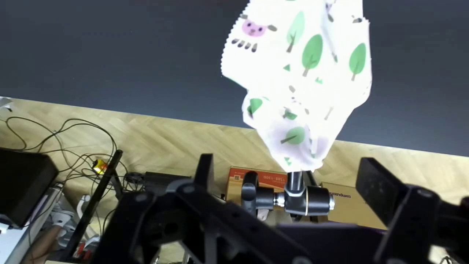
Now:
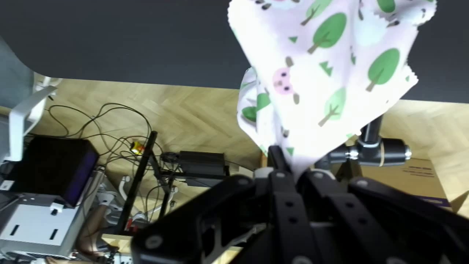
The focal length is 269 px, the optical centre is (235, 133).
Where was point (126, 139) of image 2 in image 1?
[89, 156]
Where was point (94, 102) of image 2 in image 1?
[57, 116]
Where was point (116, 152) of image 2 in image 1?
[77, 169]
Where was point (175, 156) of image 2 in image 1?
[140, 176]
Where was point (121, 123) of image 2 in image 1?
[85, 139]
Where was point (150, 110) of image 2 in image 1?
[116, 128]
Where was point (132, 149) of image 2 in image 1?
[94, 167]
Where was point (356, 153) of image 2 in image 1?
[283, 200]
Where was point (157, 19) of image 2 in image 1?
[101, 47]
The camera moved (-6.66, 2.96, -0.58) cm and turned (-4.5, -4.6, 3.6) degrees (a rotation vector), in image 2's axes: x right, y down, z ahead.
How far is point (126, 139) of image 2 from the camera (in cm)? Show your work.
Match in image 1: (89, 156)
Lens distortion: small
Corrected for the turn = (89, 156) rotated by (4.5, 4.6, -3.6) degrees = (117, 142)
Disparity in x = 117 - 126 = -9 px, too small to triangulate
Estimated depth ~ 217.4 cm
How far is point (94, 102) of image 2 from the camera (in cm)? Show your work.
Match in image 1: (57, 116)
Lens distortion: small
Corrected for the turn = (57, 116) rotated by (4.5, 4.6, -3.6) degrees = (84, 106)
Disparity in x = 84 - 94 = -10 px
Pixels from centre = 84 - 235 = -151 px
Depth = (focal length * move right - pixels from centre * move ahead) / disparity = (269 * (-6.66) - (-151) * (-0.58)) / (-10) = (-1791.54 - 87.58) / (-10) = -1879.12 / (-10) = 187.9 cm
